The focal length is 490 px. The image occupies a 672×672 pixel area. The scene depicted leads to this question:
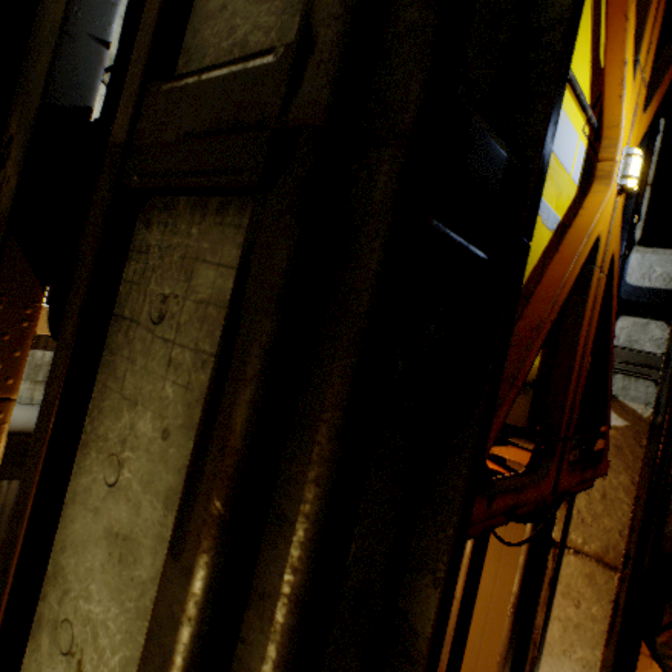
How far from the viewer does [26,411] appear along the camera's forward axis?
816 cm

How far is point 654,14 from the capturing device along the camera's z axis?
2.36 meters

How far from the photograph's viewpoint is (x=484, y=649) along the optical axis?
14.2 feet

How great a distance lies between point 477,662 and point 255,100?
493 centimetres

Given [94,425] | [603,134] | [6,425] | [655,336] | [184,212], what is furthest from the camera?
[655,336]

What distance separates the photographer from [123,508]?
0.82 m

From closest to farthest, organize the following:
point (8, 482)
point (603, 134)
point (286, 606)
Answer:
point (286, 606) → point (603, 134) → point (8, 482)

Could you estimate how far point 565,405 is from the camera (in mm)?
2339

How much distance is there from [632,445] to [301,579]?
159 inches

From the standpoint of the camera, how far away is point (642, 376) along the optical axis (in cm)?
382

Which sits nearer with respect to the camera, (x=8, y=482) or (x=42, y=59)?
(x=42, y=59)

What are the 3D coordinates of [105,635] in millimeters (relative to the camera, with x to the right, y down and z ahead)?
(-365, 467, 805)

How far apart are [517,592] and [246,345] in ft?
14.0

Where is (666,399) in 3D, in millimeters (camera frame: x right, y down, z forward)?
(2444, 454, 3704)

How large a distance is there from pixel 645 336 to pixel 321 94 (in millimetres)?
4109

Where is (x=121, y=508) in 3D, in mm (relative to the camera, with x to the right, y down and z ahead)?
(-354, 280, 827)

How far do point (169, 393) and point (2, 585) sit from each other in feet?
1.71

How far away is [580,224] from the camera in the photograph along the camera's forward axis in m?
2.21

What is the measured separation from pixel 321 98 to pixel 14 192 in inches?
97.9

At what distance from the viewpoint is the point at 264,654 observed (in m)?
0.61

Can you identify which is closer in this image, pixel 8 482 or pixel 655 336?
pixel 655 336

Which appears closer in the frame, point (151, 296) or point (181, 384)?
point (181, 384)

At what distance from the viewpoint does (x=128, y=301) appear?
917mm
